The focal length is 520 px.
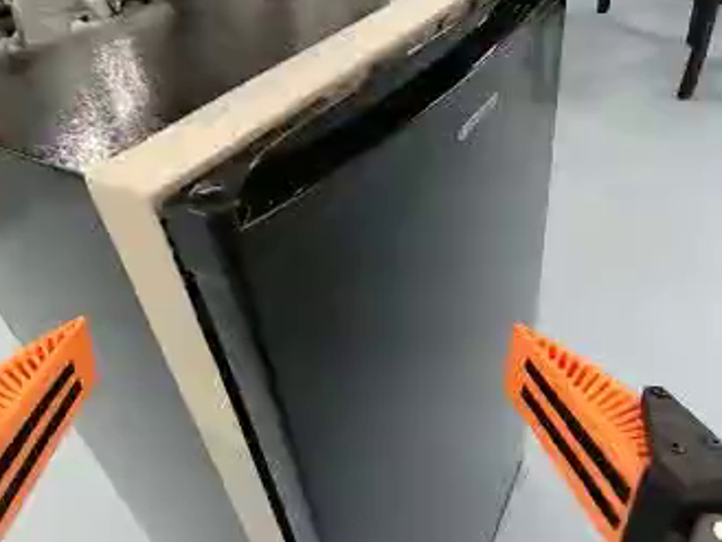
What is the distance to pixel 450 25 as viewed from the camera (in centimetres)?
33.7

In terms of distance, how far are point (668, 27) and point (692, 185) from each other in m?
1.531

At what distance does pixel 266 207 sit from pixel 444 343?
252mm

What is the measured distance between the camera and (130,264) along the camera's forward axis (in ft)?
0.807

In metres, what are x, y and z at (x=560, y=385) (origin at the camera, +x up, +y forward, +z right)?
(-0.031, 0.158, 0.056)

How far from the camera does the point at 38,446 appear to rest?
0.140 m

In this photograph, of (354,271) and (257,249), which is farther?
(354,271)

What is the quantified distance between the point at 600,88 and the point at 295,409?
2.261m

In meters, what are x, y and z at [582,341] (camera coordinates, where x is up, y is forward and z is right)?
(-0.138, 1.138, 0.447)

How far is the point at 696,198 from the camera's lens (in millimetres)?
1499

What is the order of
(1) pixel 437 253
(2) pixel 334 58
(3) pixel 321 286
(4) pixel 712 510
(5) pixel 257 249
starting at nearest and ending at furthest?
(4) pixel 712 510 → (5) pixel 257 249 → (3) pixel 321 286 → (2) pixel 334 58 → (1) pixel 437 253

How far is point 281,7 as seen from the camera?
424 mm

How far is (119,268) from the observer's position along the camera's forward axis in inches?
10.09

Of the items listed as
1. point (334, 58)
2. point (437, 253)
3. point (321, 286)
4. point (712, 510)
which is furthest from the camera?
point (437, 253)

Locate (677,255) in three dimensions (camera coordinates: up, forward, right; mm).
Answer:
(43, 1325, 745)

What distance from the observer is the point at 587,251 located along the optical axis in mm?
1365

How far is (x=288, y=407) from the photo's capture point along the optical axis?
26.3 centimetres

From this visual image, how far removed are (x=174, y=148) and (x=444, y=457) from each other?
1.280 feet

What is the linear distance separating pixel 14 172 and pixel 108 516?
2.822 feet

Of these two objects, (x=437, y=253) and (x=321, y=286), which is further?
(x=437, y=253)

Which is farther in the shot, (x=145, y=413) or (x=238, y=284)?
(x=145, y=413)

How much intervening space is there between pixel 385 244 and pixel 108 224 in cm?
14.4

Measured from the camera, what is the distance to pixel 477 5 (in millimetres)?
368
